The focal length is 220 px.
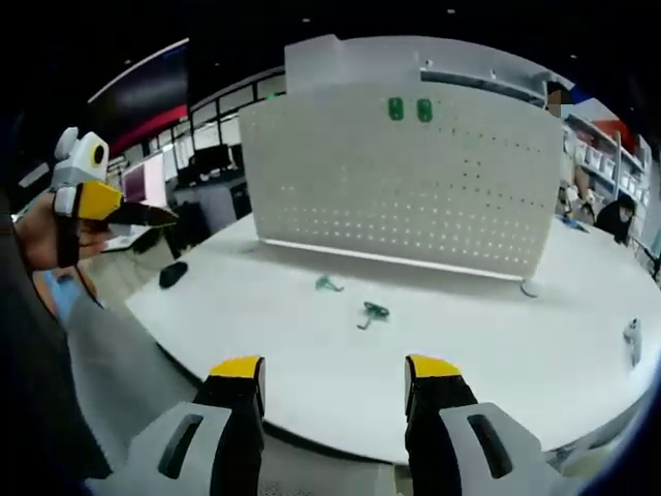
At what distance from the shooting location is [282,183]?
1.576 feet

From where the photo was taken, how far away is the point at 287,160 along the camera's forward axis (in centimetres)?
44.5

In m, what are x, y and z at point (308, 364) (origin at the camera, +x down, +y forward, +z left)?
(0.144, 0.266, 0.035)

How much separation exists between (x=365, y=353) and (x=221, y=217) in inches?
100.40

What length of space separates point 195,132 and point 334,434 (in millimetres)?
5809

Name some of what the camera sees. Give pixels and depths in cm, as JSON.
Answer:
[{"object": "white table", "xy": [505, 341], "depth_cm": 24.7}, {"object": "white perforated mounting plate", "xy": [413, 186], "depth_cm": 37.6}]

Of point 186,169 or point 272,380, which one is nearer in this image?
point 272,380

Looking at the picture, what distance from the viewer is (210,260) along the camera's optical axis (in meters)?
0.527

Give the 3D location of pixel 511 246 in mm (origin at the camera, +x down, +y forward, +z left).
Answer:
(-20, 342, -365)

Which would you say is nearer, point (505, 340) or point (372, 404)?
point (372, 404)

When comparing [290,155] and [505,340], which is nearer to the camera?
[505,340]

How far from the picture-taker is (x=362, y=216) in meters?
0.449

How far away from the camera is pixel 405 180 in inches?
14.81

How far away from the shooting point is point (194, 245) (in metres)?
2.444

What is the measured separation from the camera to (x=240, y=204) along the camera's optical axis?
231.2 centimetres

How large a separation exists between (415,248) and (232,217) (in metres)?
2.333

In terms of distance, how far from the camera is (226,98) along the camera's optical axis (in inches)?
125.57

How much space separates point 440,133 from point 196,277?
60.6cm
